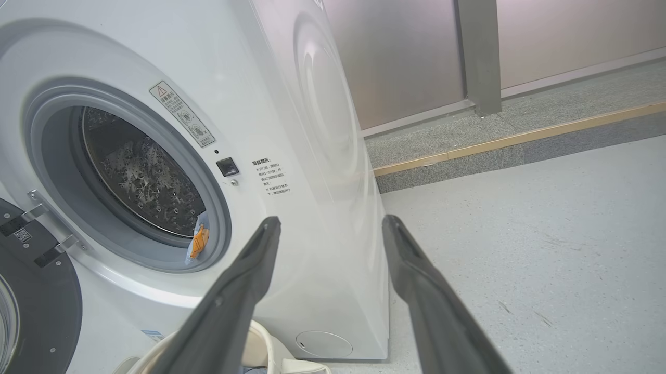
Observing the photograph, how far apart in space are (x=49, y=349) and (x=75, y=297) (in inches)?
3.66

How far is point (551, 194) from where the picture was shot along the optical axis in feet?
2.457

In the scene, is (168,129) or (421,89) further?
(421,89)

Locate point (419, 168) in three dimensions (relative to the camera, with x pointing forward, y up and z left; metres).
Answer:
(0.986, 0.067, -0.339)

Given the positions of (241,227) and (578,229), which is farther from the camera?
(578,229)

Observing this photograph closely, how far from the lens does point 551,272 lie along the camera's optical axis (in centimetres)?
55.8

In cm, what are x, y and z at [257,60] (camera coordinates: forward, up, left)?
(25.6, 12.6, 7.3)

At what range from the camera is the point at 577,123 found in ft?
2.644

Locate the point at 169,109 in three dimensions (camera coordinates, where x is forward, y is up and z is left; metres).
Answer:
(0.304, 0.092, 0.192)

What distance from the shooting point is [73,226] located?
0.470 metres

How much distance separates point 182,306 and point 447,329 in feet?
1.947

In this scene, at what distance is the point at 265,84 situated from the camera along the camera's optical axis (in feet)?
0.861

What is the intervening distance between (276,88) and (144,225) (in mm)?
455

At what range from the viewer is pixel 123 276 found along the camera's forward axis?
1.720 ft

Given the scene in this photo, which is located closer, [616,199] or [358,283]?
[358,283]

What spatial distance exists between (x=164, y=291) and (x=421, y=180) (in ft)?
2.889

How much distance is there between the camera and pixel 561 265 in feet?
1.849

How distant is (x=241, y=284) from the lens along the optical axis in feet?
0.252

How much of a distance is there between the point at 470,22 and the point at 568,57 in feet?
1.444

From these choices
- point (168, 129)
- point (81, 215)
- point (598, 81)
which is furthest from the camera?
point (598, 81)

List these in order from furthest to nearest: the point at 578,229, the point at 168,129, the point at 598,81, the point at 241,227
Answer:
the point at 598,81 > the point at 578,229 > the point at 241,227 > the point at 168,129

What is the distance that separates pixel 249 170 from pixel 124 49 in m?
0.181

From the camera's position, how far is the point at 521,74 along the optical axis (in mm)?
1047
